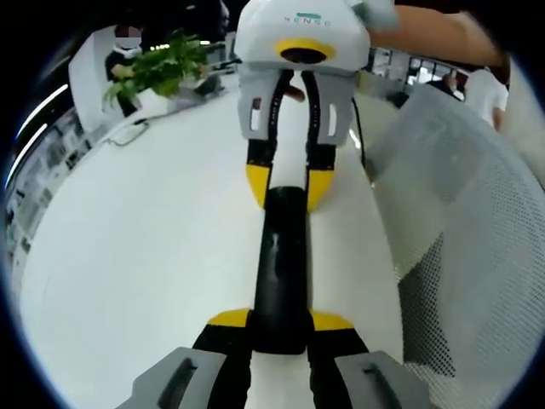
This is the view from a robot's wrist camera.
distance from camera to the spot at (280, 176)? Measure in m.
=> 0.217 m.
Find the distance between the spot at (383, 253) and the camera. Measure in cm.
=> 15.1 cm, roughly.
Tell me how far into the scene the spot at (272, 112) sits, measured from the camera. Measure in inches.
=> Close to 4.8 in.
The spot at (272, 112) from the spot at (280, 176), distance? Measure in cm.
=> 9.9 cm
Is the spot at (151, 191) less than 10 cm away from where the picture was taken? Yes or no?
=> no
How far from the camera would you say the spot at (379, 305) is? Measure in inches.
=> Roughly 4.8 in.
